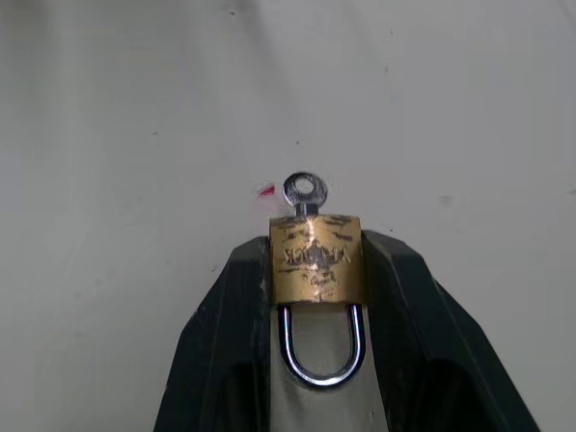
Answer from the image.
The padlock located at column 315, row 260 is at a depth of 3.7 inches.
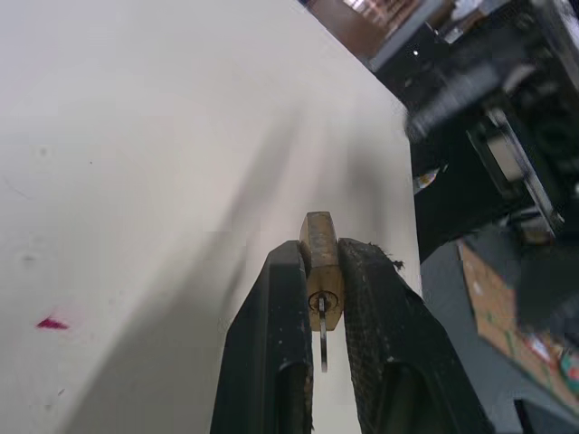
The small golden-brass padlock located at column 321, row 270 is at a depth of 3.4 inches.
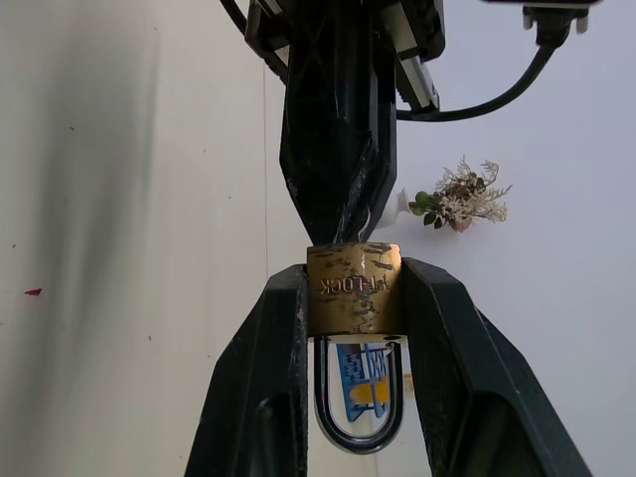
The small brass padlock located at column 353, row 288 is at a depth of 3.7 inches.
